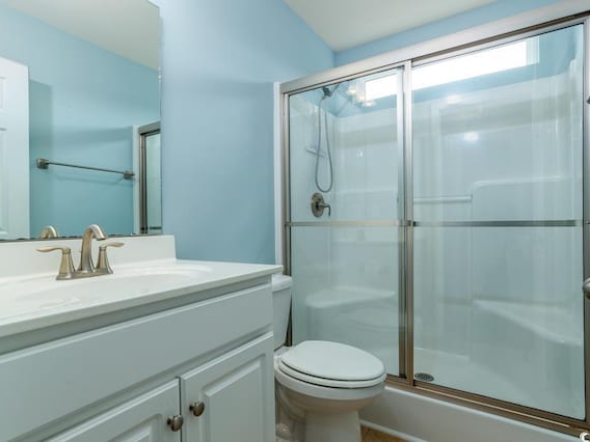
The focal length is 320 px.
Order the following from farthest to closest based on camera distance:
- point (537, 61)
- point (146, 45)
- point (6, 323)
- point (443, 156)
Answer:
point (443, 156) > point (537, 61) > point (146, 45) > point (6, 323)

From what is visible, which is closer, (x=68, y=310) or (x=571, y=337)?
(x=68, y=310)

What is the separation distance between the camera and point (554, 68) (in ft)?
4.93

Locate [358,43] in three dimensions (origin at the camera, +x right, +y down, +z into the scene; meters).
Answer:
(0.50, -1.41, 2.55)

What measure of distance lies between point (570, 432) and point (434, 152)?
54.3 inches

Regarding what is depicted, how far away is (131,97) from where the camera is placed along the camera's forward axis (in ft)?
3.95

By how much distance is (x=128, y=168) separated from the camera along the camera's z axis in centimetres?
120

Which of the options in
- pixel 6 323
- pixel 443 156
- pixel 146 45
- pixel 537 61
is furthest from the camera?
pixel 443 156

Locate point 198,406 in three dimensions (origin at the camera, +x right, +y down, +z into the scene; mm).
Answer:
(-221, 425, 734)

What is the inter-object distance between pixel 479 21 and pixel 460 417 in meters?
2.37

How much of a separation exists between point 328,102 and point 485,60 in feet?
2.81

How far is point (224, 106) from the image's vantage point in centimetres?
160

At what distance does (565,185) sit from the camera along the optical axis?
1.44 m

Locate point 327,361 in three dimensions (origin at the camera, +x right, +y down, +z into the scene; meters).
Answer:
(0.13, 0.57, 1.30)

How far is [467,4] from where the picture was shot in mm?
2125

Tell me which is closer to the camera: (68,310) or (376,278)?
(68,310)

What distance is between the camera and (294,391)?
1.23 m

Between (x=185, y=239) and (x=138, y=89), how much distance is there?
616 mm

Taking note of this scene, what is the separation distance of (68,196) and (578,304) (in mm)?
2025

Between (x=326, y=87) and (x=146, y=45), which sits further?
(x=326, y=87)

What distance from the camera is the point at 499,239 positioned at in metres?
1.74

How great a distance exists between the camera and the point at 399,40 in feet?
7.98

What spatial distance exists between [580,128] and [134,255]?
1.87 metres
